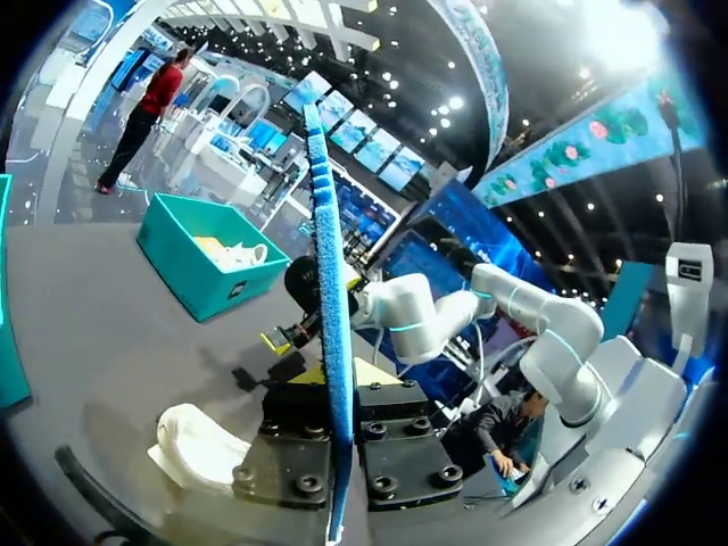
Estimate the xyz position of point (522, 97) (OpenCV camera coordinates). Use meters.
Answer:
(2.996, -3.156, 2.658)

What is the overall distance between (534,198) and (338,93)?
6218mm

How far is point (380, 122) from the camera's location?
6145mm

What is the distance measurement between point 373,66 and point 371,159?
9.190ft

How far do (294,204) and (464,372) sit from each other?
6.085 m

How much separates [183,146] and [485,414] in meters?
6.606

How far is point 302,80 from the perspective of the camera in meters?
5.575

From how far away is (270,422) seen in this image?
0.221 feet

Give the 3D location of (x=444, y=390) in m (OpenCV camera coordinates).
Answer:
(1.015, 1.373, 2.418)

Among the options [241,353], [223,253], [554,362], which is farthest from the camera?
[223,253]

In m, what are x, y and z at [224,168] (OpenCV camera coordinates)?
(-2.833, -2.221, 4.274)

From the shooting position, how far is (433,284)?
8.071 ft

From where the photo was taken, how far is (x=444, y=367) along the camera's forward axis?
2417 millimetres

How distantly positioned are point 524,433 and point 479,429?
1.391 feet

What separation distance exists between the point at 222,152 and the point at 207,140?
1.707 feet

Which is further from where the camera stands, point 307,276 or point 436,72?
point 436,72

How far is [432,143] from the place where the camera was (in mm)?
5954

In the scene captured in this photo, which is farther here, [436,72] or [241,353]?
[436,72]

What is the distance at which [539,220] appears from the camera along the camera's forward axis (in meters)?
4.504

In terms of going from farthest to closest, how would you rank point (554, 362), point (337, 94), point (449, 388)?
point (337, 94)
point (449, 388)
point (554, 362)

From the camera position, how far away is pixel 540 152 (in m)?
2.859

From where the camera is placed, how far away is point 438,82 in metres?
3.760
